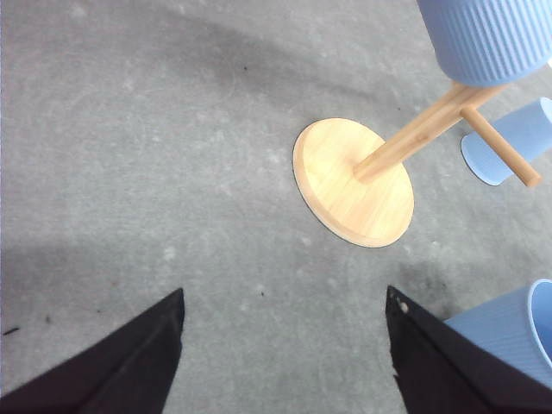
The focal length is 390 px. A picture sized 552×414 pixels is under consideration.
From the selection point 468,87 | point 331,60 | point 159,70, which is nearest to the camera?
point 468,87

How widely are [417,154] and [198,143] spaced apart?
0.970 feet

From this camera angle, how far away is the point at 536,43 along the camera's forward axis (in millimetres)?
226

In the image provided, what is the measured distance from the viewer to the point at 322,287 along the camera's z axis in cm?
34.8

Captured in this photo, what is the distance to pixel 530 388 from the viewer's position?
7.4 centimetres

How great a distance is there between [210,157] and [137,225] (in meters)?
0.09

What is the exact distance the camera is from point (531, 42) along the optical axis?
22.5 centimetres

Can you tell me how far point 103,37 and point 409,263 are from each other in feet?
1.20

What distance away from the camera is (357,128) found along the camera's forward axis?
45.3 cm

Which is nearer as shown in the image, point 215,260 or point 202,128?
point 215,260

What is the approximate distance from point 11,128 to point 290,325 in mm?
253

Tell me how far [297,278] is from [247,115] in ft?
0.56

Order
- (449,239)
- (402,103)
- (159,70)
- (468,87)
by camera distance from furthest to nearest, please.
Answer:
(402,103)
(449,239)
(159,70)
(468,87)

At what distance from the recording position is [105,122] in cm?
31.8

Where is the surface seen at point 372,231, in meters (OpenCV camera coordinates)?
(0.085, 0.025, 0.393)

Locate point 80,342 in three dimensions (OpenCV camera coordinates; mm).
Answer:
(-127, 84, 243)

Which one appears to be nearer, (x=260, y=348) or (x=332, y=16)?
(x=260, y=348)

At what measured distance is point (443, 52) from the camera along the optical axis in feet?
0.84

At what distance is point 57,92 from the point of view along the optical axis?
0.31 m

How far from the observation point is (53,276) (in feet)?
0.83

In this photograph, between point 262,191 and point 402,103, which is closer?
point 262,191

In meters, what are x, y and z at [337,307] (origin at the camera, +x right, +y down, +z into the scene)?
(0.045, 0.089, 0.347)

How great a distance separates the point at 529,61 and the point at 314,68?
28.6 cm
